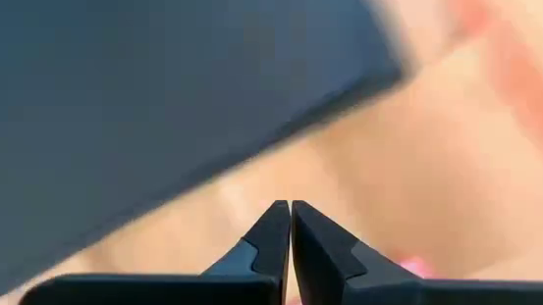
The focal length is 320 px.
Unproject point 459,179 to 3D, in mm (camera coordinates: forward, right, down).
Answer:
(130, 76, 11)

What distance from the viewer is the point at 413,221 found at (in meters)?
0.131

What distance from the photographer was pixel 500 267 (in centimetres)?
12.7

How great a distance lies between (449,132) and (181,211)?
0.118 metres

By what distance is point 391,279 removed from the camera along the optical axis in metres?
0.056

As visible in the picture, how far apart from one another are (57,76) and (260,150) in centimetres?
10.5

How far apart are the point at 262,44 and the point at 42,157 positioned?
11.5 cm

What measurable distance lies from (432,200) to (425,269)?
2.8 centimetres

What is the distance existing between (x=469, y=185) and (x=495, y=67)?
0.049 meters

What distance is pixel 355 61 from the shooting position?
0.136m

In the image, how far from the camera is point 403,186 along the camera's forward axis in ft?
0.434

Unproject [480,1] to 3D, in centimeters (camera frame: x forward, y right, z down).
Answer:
(13.1, 8.4, -6.1)

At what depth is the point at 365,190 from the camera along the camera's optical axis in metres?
0.134

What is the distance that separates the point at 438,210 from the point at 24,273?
0.190 m

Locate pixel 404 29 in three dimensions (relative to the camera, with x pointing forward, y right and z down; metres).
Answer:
(0.134, 0.055, -0.051)

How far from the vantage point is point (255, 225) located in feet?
0.269

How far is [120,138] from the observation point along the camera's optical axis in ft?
0.467

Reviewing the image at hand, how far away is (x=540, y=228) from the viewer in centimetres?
12.6
